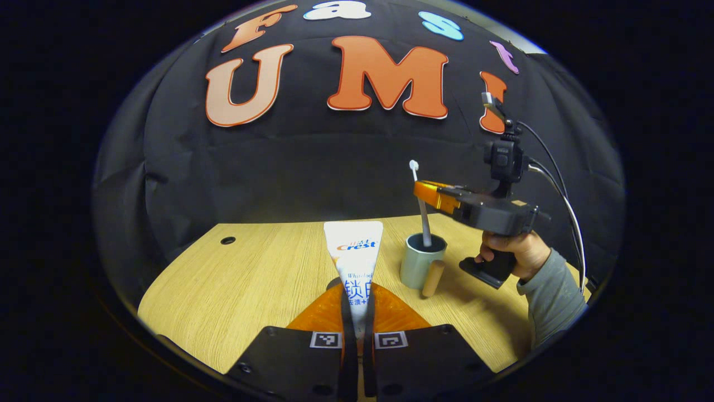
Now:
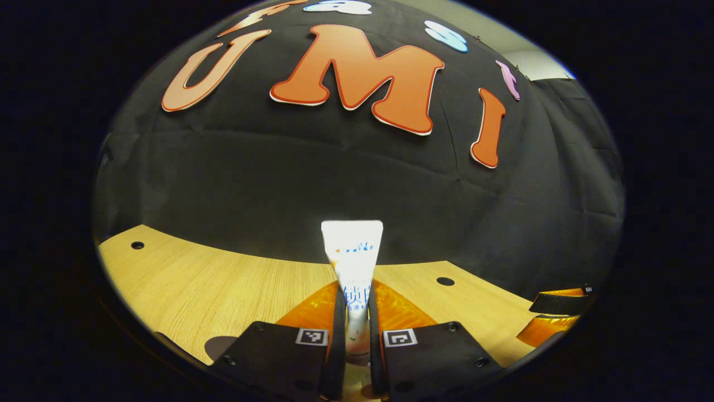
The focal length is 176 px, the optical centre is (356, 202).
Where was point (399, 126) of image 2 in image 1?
[424, 115]
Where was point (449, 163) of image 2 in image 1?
[464, 135]
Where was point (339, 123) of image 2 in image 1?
[382, 119]
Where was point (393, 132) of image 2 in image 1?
[420, 119]
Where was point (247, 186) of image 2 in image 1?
[328, 169]
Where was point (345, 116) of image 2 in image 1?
[385, 113]
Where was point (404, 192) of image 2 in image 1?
[434, 160]
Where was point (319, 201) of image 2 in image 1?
[380, 172]
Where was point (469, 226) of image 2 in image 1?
[488, 181]
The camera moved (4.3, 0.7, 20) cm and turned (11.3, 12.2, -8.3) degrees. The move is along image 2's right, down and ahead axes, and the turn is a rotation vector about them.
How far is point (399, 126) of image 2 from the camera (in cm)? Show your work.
In image 1: (424, 115)
Lens distortion: too large to triangulate
Depth by eye ≈ 35.6 cm
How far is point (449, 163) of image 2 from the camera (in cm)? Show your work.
In image 1: (464, 135)
Lens distortion: too large to triangulate
Depth by eye ≈ 42.1 cm
